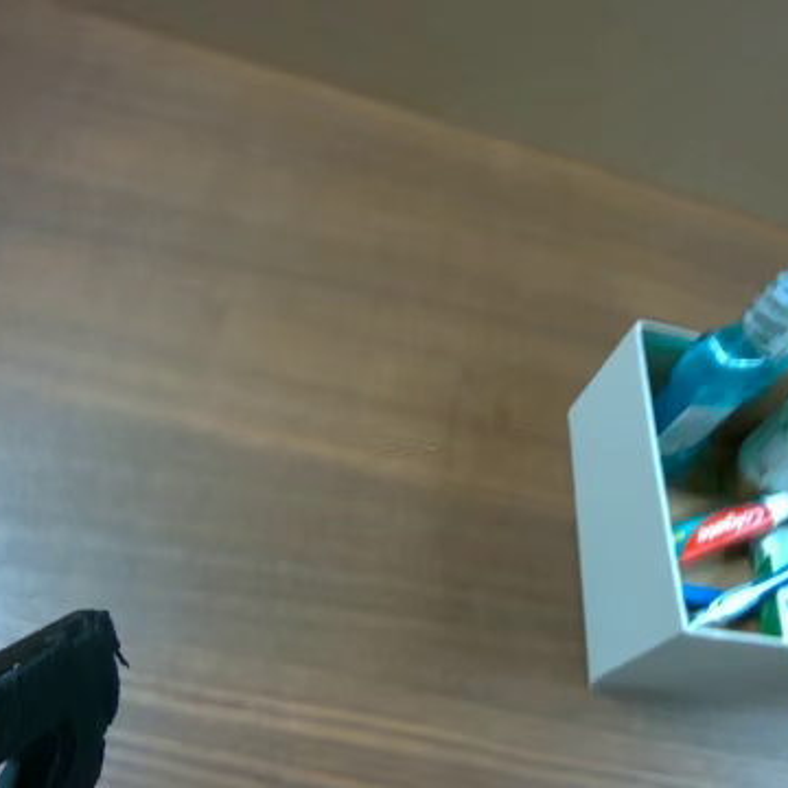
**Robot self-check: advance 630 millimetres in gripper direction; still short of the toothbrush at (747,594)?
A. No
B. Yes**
A

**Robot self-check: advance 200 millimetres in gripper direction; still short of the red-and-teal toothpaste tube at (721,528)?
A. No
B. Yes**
B

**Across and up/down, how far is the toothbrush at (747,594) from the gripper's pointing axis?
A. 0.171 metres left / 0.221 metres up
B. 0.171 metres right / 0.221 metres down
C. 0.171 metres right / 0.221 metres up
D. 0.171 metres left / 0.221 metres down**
B

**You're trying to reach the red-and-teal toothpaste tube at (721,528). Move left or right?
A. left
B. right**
B

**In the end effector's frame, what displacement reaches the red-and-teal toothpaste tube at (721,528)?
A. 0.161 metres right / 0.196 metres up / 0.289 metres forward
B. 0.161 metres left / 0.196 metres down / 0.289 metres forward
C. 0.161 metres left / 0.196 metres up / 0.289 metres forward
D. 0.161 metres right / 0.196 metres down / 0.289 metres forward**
D

